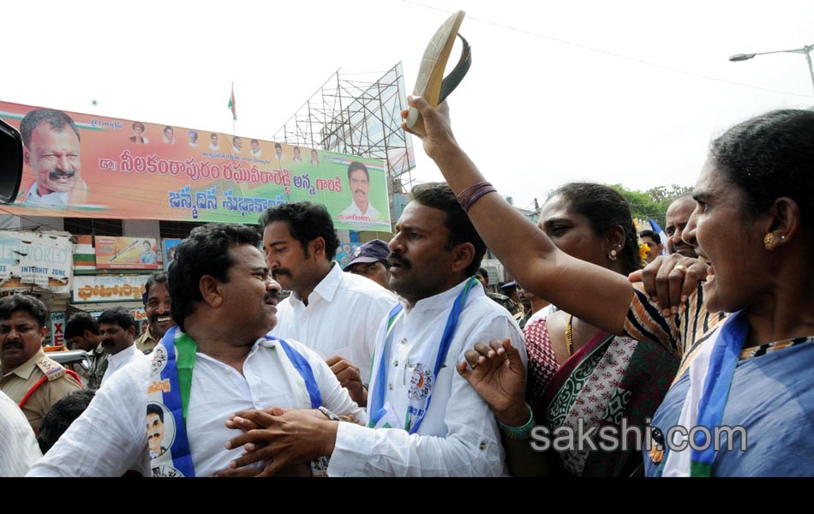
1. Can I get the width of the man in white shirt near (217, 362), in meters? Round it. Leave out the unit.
0.47
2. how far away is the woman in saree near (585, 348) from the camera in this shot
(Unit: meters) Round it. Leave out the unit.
1.54
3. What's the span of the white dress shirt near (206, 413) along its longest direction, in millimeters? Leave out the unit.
698
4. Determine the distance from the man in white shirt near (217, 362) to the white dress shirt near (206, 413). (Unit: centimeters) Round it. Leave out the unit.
13
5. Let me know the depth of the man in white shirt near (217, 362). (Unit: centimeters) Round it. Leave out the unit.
159
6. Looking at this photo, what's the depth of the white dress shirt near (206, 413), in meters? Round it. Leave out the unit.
1.50
